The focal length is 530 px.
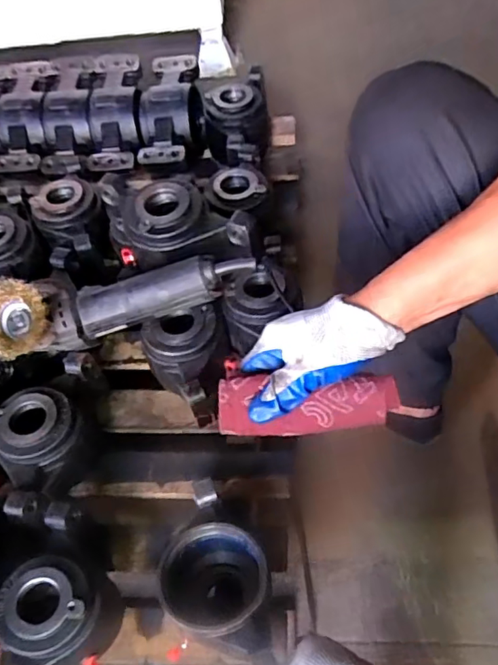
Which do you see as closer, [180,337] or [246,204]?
[180,337]

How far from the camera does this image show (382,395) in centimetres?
42.7

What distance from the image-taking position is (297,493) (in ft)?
2.420

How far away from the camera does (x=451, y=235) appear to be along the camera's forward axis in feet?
1.384

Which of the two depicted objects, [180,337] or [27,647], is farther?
[180,337]

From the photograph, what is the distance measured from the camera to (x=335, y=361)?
1.397 feet

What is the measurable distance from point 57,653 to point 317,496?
398 millimetres

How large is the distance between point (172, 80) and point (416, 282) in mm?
818

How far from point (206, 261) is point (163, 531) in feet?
1.114

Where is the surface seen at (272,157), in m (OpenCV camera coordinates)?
(0.051, -0.297, 1.084)

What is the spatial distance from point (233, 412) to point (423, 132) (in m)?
0.275

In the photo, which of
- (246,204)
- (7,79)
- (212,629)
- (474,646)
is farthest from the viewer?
(7,79)

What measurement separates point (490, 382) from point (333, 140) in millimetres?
639

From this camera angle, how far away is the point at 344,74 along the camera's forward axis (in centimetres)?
142.1

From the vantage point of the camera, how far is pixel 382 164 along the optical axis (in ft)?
1.610

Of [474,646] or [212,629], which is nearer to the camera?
[212,629]

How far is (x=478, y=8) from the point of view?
62.33 inches

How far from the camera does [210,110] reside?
1040 millimetres

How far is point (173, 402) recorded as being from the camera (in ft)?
2.509

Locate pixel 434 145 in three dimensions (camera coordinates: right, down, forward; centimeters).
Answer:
(15.4, -14.0, 46.8)

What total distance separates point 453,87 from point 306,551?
1.817 feet

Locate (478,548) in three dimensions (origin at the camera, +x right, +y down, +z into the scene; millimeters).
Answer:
(325, 310, 676)

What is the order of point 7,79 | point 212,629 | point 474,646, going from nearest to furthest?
point 212,629 → point 474,646 → point 7,79
